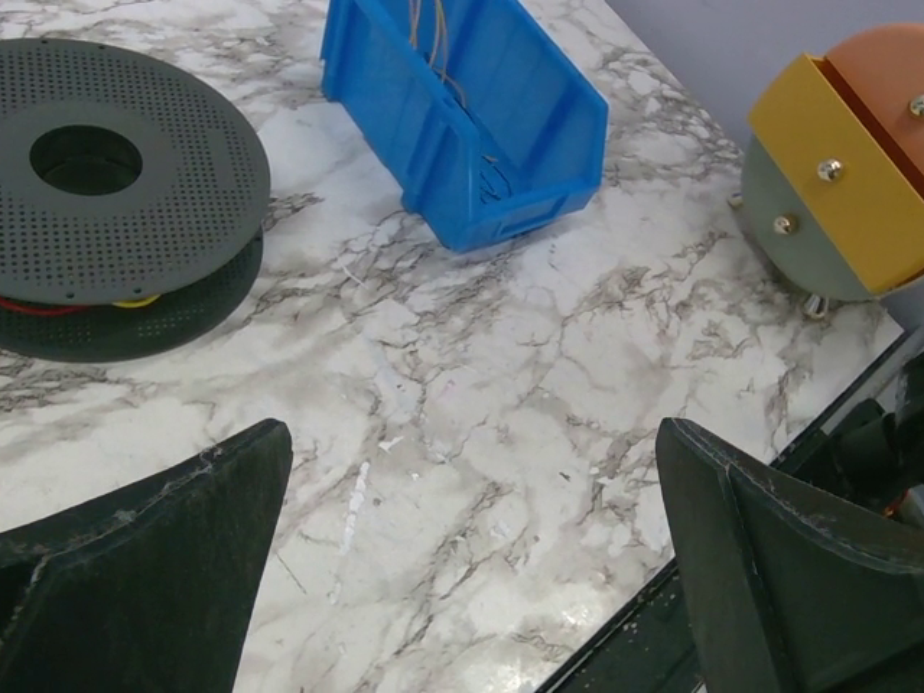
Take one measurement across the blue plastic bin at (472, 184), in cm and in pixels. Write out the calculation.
Real size ≈ 17.7 cm
Opposite edges: (379, 158), (550, 39)
Apparent size = √((550 − 379)² + (158 − 39)²) = 208 px
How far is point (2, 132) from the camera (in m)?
0.343
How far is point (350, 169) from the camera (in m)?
0.519
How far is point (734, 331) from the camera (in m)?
0.610
